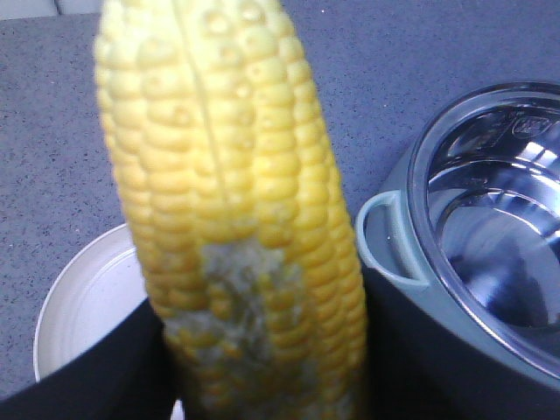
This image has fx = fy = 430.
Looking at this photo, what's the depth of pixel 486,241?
Approximately 0.411 metres.
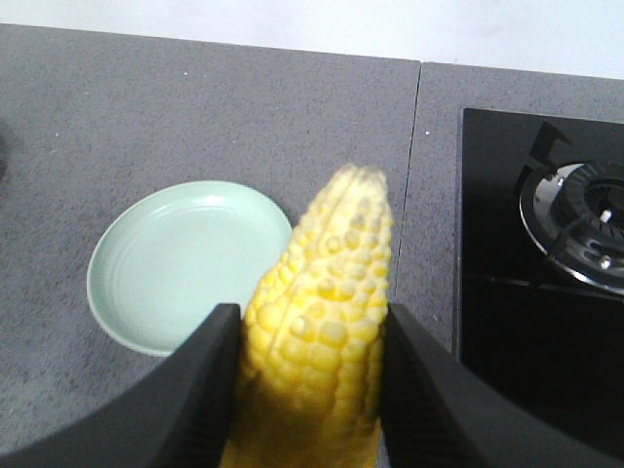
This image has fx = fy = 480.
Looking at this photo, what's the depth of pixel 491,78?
Approximately 0.687 metres.
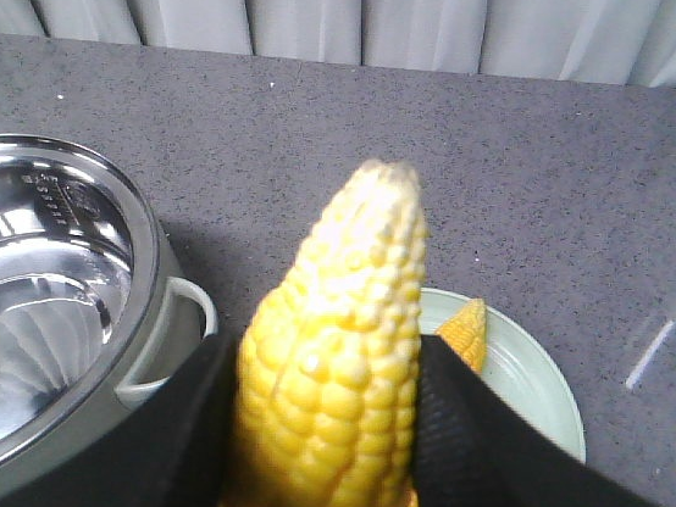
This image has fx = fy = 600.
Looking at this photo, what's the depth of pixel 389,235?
Approximately 0.109 metres.
